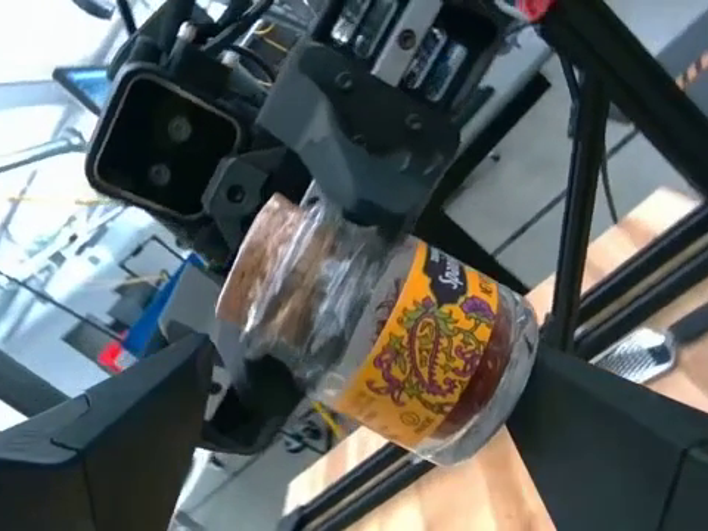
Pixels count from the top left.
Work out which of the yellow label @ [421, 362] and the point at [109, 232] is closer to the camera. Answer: the yellow label @ [421, 362]
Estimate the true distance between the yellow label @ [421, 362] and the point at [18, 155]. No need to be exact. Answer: 15 ft
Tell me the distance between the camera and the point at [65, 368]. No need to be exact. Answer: 14 ft
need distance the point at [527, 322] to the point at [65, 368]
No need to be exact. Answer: 16 ft
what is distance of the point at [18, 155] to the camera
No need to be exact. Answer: 12 ft
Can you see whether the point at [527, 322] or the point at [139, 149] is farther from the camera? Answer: the point at [139, 149]
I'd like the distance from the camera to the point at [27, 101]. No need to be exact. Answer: 11 ft
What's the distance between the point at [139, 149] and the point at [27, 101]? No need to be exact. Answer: 14 ft
